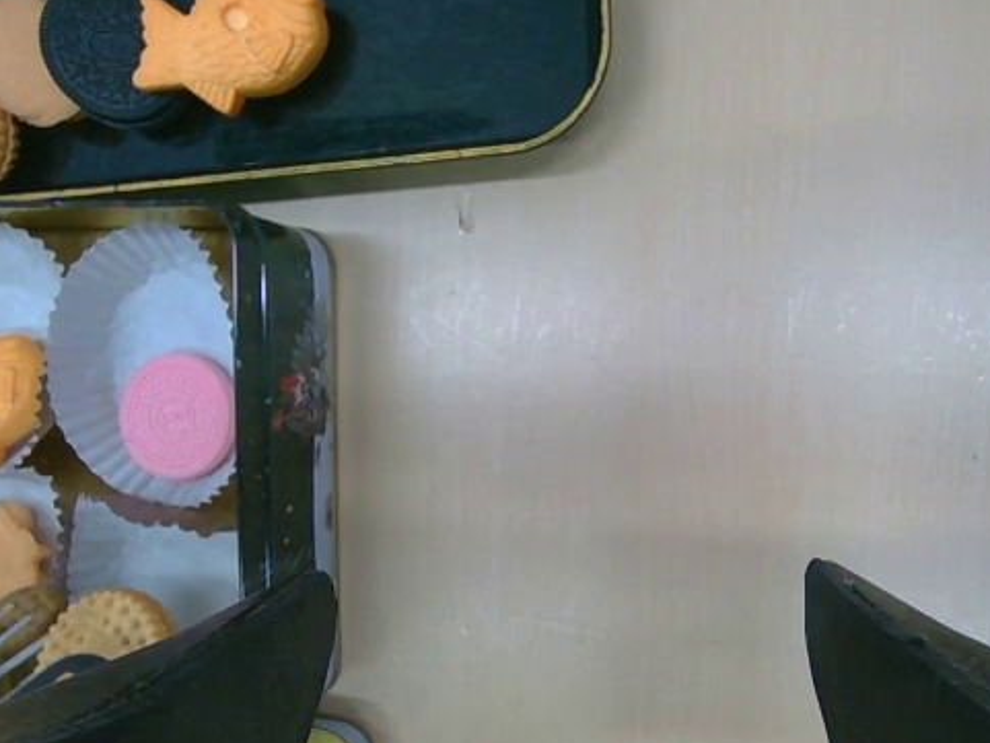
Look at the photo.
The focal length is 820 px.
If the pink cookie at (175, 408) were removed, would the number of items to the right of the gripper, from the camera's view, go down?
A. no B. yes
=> A
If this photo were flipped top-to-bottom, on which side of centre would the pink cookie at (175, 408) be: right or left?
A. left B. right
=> A
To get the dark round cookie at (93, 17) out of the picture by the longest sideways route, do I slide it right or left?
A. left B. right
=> B
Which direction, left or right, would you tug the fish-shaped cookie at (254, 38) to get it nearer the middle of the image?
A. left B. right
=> B
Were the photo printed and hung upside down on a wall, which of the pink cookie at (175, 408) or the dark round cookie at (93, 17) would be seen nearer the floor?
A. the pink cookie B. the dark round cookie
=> B
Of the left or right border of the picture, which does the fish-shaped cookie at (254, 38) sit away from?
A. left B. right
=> B
